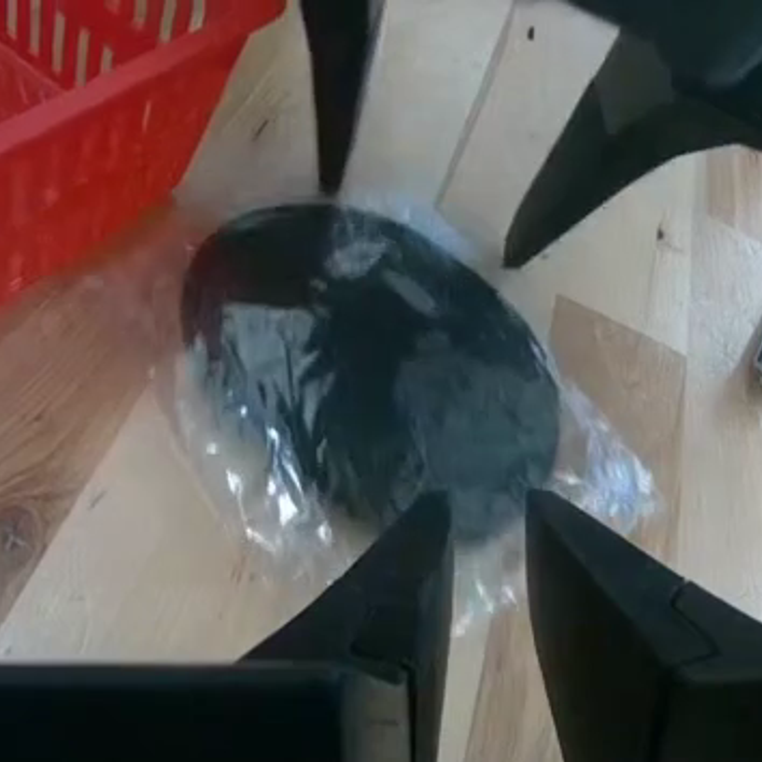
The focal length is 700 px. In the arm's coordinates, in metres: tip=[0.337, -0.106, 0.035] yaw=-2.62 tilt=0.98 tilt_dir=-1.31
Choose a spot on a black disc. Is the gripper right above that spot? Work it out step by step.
Black disc: pixel (375, 358)
Spot straight below the gripper: (404, 600)
Offset right in the picture: about -0.012 m
Offset up in the picture: about 0.054 m
Picture right, in the arm's axes = (cos(yaw), sin(yaw)) = (cos(-2.62), sin(-2.62)) = (-0.867, -0.498)
Picture up, in the arm's axes = (-sin(yaw), cos(yaw)) = (0.498, -0.867)
Move = offset right * picture right + offset up * picture up = -0.012 * (-0.867, -0.498) + 0.054 * (0.498, -0.867) = (0.037, -0.041) m
Goal = tip + move = (0.337, -0.106) + (0.037, -0.041) = (0.374, -0.147) m
Length of the move = sqrt(0.037^2 + (-0.041)^2) = 0.055 m
Lined up (within 0.02 m)? 0.055 >= 0.02, so no
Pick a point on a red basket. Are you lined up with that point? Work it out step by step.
Red basket: pixel (74, 173)
Spot straight below the gripper: (404, 600)
Offset right in the picture: about -0.077 m
Offset up in the picture: about 0.056 m
Picture right, in the arm's axes = (cos(yaw), sin(yaw)) = (cos(-2.62), sin(-2.62)) = (-0.867, -0.498)
Picture up, in the arm's axes = (-sin(yaw), cos(yaw)) = (0.498, -0.867)
Move = offset right * picture right + offset up * picture up = -0.077 * (-0.867, -0.498) + 0.056 * (0.498, -0.867) = (0.095, -0.010) m
Goal = tip + move = (0.337, -0.106) + (0.095, -0.010) = (0.432, -0.116) m
Length of the move = sqrt(0.095^2 + (-0.010)^2) = 0.096 m
Lined up (within 0.02 m)? 0.096 >= 0.02, so no
